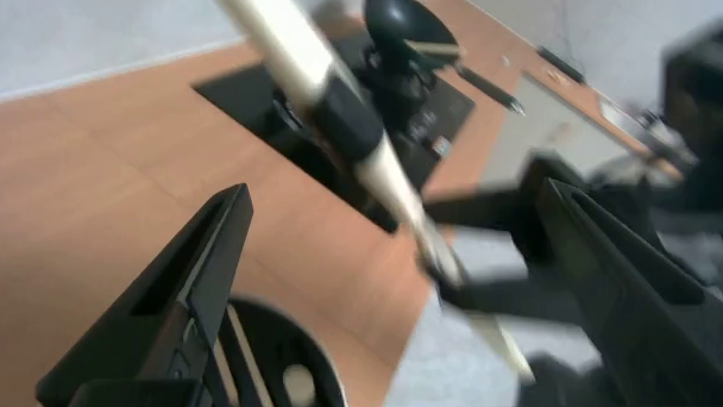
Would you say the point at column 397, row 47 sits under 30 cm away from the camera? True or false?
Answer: False
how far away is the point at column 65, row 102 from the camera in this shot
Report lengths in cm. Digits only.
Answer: 44
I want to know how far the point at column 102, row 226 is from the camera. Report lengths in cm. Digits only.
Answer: 37
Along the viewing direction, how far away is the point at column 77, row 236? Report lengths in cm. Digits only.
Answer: 36
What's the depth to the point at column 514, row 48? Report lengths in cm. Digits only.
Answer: 150
